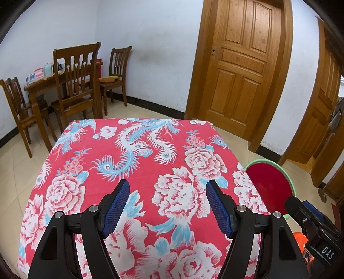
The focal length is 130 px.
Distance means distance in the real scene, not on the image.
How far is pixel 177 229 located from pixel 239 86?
5.189 feet

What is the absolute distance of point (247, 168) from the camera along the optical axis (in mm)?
396

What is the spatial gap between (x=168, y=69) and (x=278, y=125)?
4.656 feet

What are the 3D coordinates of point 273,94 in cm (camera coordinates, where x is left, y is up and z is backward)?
(-104.7, 52.5, -94.4)

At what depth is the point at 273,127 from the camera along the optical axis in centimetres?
108.9

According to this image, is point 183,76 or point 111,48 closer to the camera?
point 183,76

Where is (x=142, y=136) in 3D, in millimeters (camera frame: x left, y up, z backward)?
(82, 31, -398)

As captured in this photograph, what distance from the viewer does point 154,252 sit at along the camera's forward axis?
0.161 meters

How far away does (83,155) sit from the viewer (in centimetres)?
30.2

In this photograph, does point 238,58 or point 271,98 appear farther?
point 238,58

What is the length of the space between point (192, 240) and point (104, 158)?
0.270 metres

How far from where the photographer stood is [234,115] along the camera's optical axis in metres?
1.480

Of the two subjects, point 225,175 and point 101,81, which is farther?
point 101,81

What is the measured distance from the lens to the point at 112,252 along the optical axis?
14.7 centimetres

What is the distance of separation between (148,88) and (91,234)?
1848 mm

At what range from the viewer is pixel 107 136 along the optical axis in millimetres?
379

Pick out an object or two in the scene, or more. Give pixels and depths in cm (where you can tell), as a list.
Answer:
- wooden dining table (41, 85)
- flowered tablecloth (138, 172): 29.1 cm

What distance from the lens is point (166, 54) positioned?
1.303 meters
